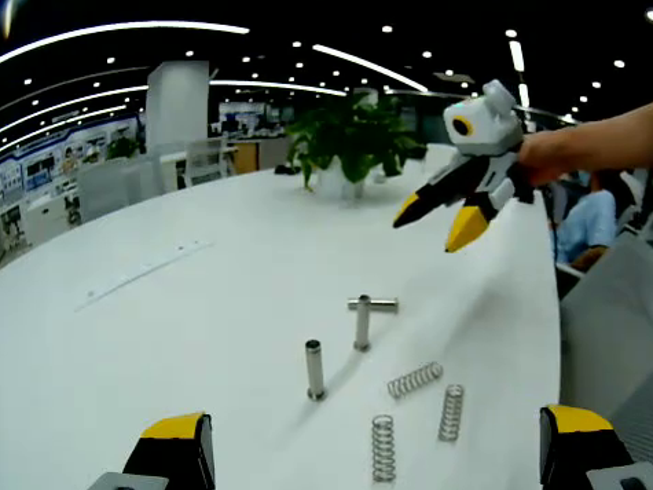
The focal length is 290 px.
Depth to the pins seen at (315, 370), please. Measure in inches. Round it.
8 inches.
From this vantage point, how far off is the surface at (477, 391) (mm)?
215 millimetres.
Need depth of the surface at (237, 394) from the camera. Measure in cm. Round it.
22 centimetres.
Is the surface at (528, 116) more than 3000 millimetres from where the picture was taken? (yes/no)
Yes.
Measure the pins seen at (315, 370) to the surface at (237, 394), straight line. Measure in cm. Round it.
8 centimetres.
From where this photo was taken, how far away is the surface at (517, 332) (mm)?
287 millimetres.
